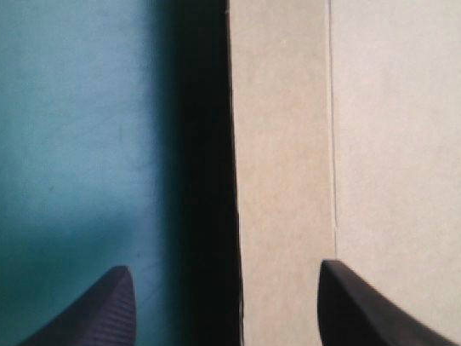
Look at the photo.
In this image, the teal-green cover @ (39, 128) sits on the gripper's left.
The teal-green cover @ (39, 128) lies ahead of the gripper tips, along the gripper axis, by 6.7 centimeters.
